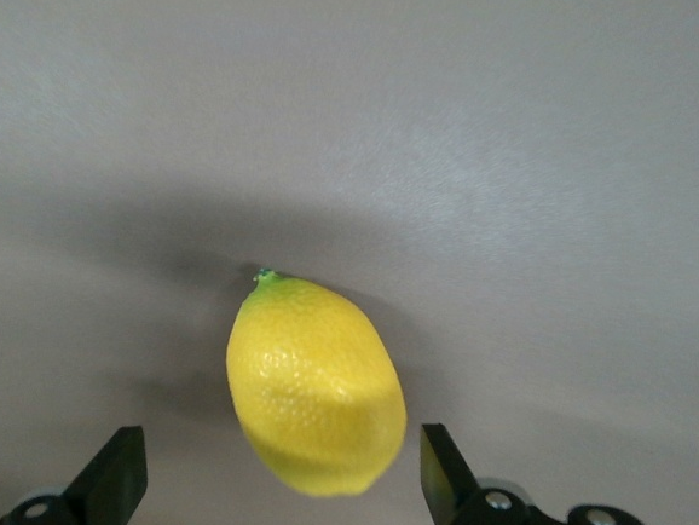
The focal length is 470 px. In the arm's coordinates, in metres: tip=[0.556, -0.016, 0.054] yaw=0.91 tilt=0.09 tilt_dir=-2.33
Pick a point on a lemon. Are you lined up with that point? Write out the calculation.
Lemon: at (313, 380)
Going straight down, the gripper lands at: (284, 432)
Error right in the picture ≈ 0.011 m
Error up in the picture ≈ 0.020 m
Picture right, in the arm's axes = (cos(yaw), sin(yaw)) = (cos(0.91), sin(0.91)) = (0.614, 0.790)
Picture up, in the arm's axes = (-sin(yaw), cos(yaw)) = (-0.790, 0.614)
Move = error right × picture right + error up × picture up = 0.011 × (0.614, 0.790) + 0.020 × (-0.790, 0.614) = (-0.009, 0.021) m
New position = tip + move = (0.556, -0.016) + (-0.009, 0.021) = (0.547, 0.005) m
Length of the move = √((-0.009)² + 0.021²) = 0.023 m
Lined up (within 0.02 m)? 0.023 ≥ 0.02, so no
